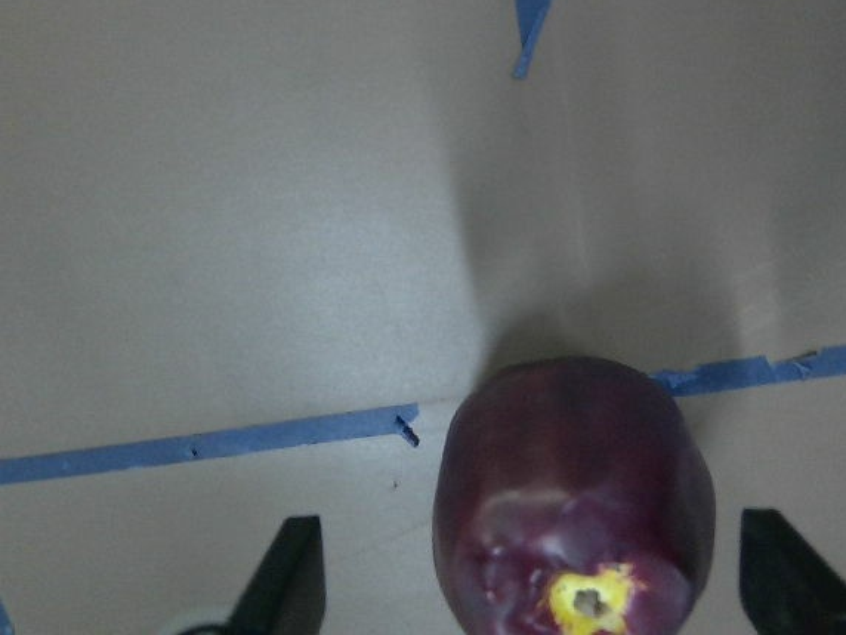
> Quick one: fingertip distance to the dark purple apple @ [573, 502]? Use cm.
My estimate: 1.8 centimetres.
